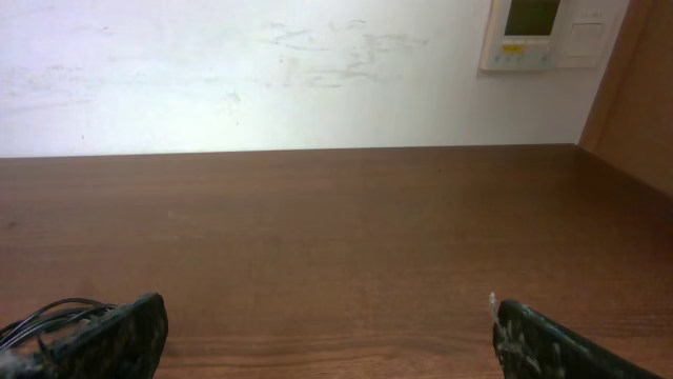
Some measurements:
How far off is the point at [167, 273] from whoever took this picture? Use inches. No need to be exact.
about 14 inches
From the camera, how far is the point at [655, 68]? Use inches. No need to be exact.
about 21 inches
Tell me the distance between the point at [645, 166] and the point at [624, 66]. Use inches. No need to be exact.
about 7 inches
